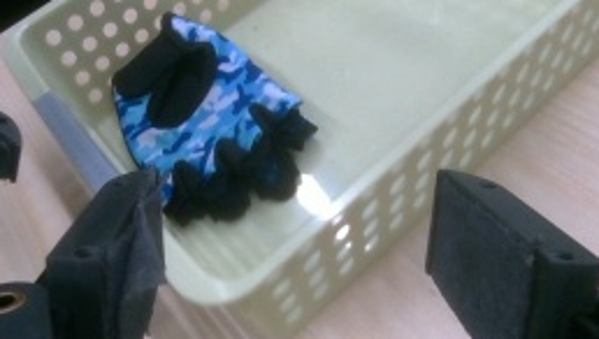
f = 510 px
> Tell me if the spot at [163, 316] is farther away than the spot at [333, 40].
No
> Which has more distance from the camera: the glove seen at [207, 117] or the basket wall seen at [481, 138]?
The glove
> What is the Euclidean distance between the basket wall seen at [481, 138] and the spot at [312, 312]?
~0.108 metres
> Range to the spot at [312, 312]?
~0.223 metres
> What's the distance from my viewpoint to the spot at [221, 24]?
~0.343 metres
